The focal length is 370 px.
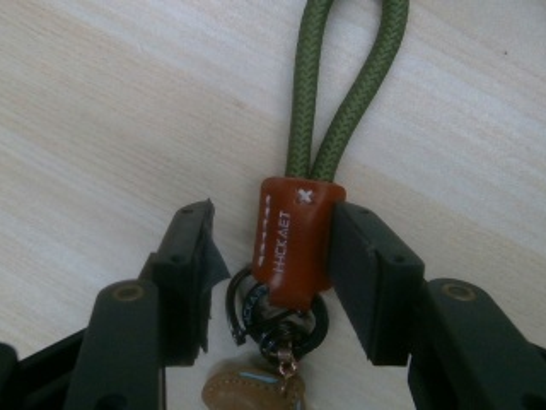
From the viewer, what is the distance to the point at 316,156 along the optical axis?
4.76 inches

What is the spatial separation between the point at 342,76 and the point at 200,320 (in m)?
0.085

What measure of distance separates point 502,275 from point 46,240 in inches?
6.18

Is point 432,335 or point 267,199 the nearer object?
point 432,335

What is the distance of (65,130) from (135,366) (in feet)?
0.337

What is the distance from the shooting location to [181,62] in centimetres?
11.9

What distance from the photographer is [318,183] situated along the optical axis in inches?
3.70

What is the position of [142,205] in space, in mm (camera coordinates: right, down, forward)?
(-46, 0, 126)

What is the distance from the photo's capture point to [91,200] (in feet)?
0.415

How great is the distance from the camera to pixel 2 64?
0.394 feet

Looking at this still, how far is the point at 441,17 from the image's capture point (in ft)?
0.379

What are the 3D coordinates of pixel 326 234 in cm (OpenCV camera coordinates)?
(1.3, 0.8, 9.7)

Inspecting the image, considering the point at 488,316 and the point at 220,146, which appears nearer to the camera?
the point at 488,316

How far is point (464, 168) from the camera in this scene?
122 millimetres

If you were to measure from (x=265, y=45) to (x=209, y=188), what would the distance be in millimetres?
50

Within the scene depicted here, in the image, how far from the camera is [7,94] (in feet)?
0.399

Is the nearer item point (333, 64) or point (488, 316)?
point (488, 316)

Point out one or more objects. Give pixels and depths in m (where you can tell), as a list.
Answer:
- green cord [365,89]
- brown leather tag [294,245]: 0.094 m
- tabletop [46,128]: 0.123 m
